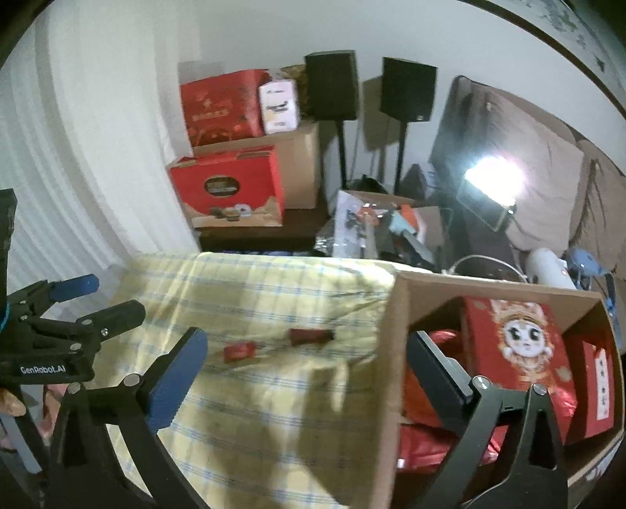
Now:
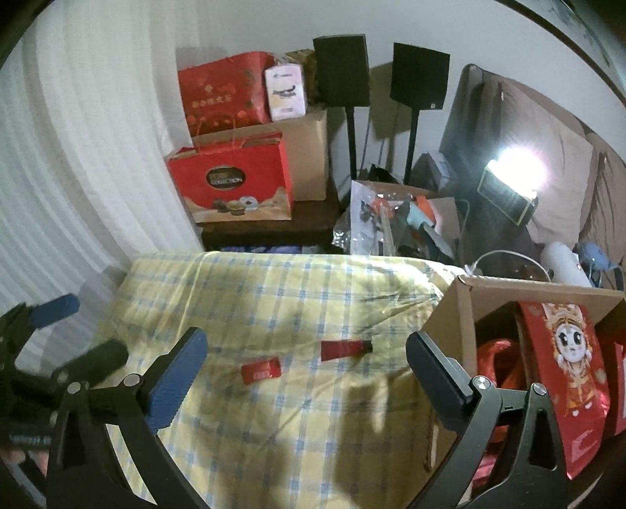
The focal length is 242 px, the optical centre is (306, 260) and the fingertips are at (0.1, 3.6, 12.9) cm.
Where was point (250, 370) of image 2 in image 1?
[229, 351]
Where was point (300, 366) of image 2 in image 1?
[272, 349]
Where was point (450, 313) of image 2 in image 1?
[391, 303]
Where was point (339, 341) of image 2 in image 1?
[307, 330]
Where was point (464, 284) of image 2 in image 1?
[403, 278]
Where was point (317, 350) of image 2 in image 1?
[287, 336]
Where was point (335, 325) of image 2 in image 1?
[305, 316]
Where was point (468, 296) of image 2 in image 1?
[405, 289]
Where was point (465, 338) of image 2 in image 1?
[397, 326]
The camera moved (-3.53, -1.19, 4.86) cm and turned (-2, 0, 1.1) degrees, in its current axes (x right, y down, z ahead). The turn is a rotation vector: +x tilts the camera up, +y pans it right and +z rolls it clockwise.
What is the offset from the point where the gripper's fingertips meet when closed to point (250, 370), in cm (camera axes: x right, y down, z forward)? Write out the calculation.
Same point in image 1: (229, 351)
Lens distortion: small
Without the rotation = (229, 351) rotated by (2, 0, -1.1) degrees = (232, 343)
Shift in y = 343 − 370 = -27 px
Pixels from centre = 343 − 260 = 83 px
Depth = (focal length × move down − pixels from centre × move ahead) ÷ shift = (242 × (-1.19) − 83 × 4.86) ÷ (-27) = (-287.98 − 403.38) ÷ (-27) = -691.36 ÷ (-27) = 25.6 cm
Right of the camera ≈ -6.5 cm
Down from the camera ≈ 12.8 cm
From the fingertips = (right, down, depth) − fingertips = (-6.5, 12.8, 25.6) − (0.1, 3.6, 12.9) = (-6.6, 9.2, 12.7) cm
Is that point where the fingertips would close? no
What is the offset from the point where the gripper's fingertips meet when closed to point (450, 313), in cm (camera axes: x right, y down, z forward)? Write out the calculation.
Same point in image 1: (391, 303)
Lens distortion: too large to triangulate
Depth by eye ≈ 16.5 cm
Right of the camera ≈ 11.5 cm
Down from the camera ≈ 4.2 cm
From the fingertips = (right, down, depth) − fingertips = (11.5, 4.2, 16.5) − (0.1, 3.6, 12.9) = (11.4, 0.6, 3.6) cm
Is that point where the fingertips would close? no
